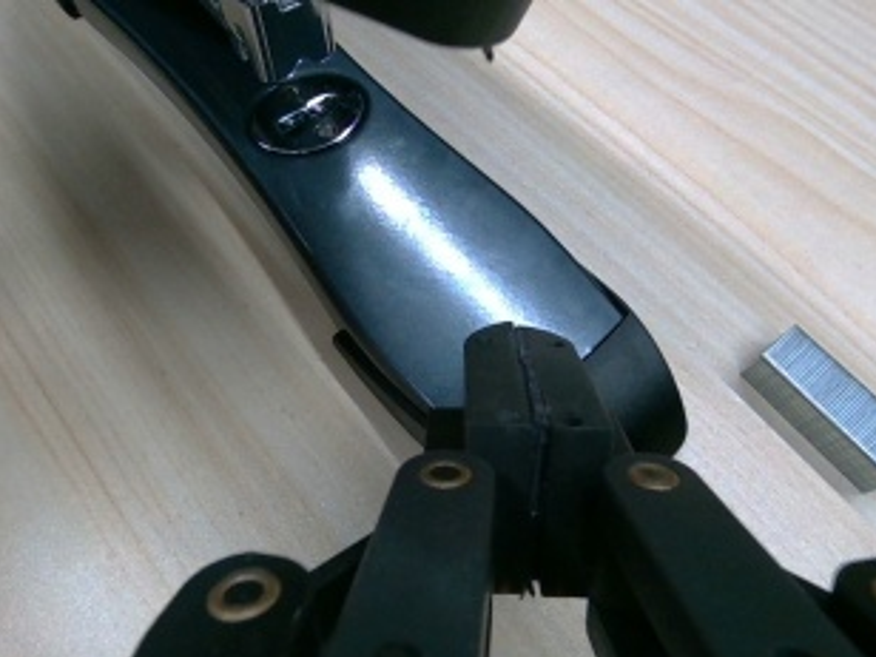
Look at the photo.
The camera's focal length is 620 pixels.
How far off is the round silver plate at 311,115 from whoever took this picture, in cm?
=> 14.1
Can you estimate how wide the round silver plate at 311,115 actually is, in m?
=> 0.025
